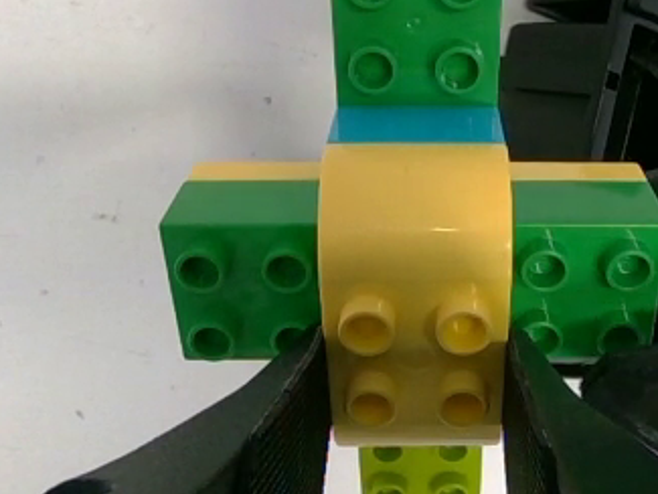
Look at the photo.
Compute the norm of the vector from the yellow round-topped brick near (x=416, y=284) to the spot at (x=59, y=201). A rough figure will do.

206 mm

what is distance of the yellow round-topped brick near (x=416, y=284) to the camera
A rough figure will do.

130 mm

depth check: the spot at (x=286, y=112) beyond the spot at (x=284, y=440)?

Yes

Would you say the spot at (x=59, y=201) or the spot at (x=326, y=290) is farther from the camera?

The spot at (x=59, y=201)

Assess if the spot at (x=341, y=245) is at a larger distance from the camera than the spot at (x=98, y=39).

No

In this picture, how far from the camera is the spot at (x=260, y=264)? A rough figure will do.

142 mm

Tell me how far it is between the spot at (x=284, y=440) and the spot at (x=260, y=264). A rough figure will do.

44 mm

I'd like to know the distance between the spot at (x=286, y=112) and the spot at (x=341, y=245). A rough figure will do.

215 mm

